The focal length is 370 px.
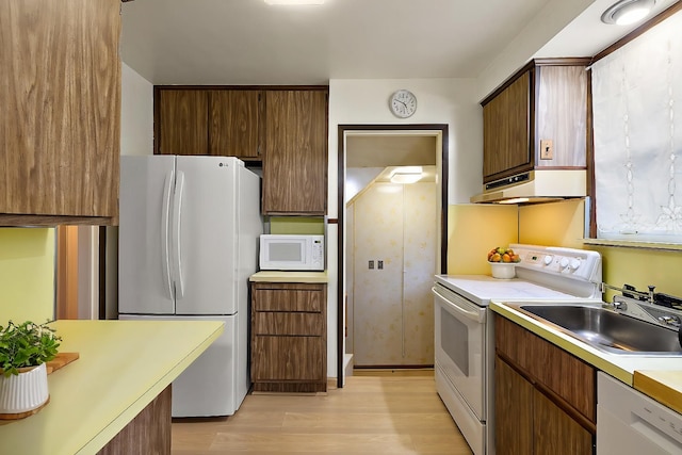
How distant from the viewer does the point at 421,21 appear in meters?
2.11

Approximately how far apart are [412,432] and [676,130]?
2.11 metres

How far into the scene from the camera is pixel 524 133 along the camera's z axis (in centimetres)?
221

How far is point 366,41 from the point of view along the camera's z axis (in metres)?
2.34

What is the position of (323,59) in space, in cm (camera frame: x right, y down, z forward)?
(-12, -119, 260)

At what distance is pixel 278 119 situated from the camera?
3.03m

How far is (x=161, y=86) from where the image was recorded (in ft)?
9.96

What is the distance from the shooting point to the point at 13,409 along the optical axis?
2.45 ft

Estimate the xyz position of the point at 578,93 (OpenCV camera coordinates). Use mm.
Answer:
(1367, -774, 2115)

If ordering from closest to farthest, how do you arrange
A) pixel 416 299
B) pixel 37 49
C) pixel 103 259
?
pixel 37 49, pixel 103 259, pixel 416 299

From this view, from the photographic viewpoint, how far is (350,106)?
2.97 m

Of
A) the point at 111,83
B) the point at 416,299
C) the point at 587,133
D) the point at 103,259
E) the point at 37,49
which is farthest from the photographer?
the point at 416,299

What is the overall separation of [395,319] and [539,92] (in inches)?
128

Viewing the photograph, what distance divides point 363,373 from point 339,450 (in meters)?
2.41

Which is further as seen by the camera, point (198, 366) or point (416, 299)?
point (416, 299)

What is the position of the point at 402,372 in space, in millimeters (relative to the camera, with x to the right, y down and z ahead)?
(761, 1800, 4559)

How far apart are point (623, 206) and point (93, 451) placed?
2.27 metres

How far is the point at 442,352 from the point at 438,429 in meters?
0.50

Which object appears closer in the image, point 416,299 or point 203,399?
point 203,399

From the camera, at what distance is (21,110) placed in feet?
2.65

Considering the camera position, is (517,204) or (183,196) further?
(517,204)

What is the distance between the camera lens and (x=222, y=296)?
243 cm

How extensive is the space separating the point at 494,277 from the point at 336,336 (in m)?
1.31
